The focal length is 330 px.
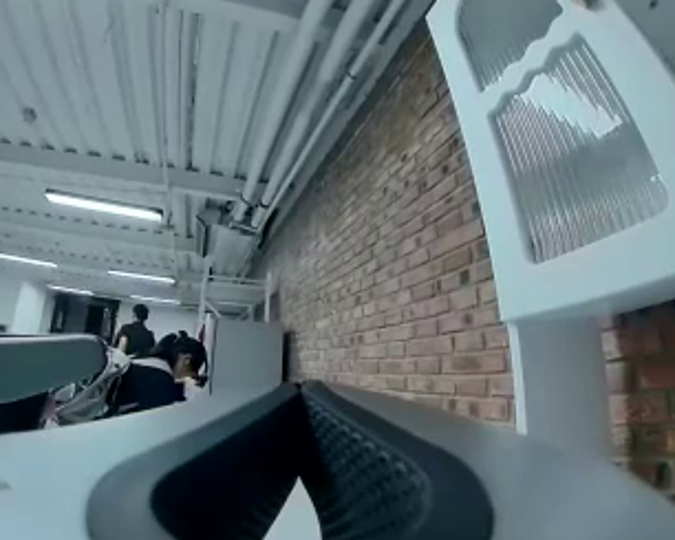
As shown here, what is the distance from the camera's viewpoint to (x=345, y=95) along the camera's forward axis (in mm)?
1541

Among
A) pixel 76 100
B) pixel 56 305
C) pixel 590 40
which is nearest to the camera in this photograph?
pixel 590 40

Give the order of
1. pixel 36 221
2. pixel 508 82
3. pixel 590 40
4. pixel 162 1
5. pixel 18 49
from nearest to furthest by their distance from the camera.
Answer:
pixel 590 40 → pixel 508 82 → pixel 162 1 → pixel 18 49 → pixel 36 221

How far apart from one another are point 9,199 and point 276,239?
3389 mm

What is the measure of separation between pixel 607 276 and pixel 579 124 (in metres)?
0.18

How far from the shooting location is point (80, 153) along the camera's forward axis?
2426 mm

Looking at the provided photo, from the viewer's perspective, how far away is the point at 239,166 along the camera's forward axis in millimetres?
2810

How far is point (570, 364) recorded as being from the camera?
444 mm

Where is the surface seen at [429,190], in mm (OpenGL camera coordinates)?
(310, 260, -1083)

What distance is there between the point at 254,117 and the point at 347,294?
1.50 metres

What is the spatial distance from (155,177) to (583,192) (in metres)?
3.13

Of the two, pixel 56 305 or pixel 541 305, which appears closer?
pixel 541 305

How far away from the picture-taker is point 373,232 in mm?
1422

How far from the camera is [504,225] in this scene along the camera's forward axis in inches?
16.84

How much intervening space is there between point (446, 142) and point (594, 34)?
0.74 meters

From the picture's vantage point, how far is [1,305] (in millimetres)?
3477

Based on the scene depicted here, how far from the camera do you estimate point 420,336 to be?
1.08 m

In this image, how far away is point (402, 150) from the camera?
4.094 feet

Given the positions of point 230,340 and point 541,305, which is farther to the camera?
point 230,340

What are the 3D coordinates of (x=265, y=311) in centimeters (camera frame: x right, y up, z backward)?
(-64.1, -38.7, -297.6)

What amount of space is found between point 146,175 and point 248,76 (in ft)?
4.89

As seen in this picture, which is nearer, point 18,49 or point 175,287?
point 18,49

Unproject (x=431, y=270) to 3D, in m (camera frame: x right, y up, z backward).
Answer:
(0.298, -0.003, -1.054)
